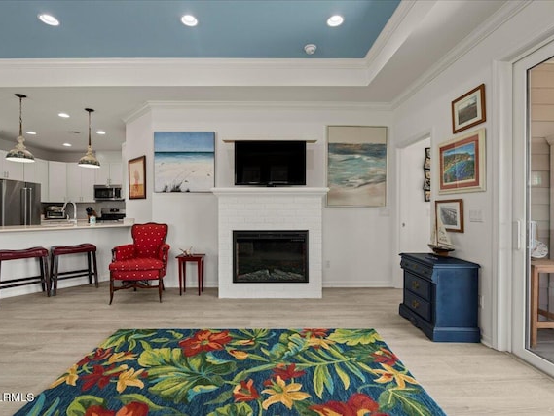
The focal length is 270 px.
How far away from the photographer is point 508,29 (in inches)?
88.8

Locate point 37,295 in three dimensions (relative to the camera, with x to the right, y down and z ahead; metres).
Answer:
(-3.39, 1.24, 3.67)

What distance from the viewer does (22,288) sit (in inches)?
147

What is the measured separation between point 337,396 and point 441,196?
7.87ft

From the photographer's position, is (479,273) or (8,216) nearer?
(479,273)

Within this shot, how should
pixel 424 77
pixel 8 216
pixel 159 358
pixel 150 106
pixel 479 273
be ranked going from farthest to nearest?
pixel 8 216, pixel 150 106, pixel 424 77, pixel 479 273, pixel 159 358

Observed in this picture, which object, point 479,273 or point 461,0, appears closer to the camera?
point 461,0

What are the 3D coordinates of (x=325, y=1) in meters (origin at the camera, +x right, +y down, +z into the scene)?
(0.44, -1.87, 2.45)

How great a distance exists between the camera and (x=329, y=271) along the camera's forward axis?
425 centimetres

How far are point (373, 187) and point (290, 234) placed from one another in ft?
5.10

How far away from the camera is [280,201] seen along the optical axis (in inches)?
148

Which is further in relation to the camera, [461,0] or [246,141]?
[246,141]

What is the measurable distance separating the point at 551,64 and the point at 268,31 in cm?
241

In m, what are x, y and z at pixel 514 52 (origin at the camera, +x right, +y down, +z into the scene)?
(1.89, -1.25, 2.22)

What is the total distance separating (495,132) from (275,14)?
2.25 m

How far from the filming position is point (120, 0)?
7.79ft

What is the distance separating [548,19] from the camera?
6.39ft

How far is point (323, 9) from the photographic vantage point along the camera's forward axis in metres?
2.55

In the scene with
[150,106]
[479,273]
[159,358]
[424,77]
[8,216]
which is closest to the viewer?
[159,358]

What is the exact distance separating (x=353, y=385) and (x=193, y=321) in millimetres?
1750

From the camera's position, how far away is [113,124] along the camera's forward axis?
4.93 metres

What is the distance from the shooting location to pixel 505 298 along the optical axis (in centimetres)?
235

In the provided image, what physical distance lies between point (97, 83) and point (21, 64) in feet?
3.23
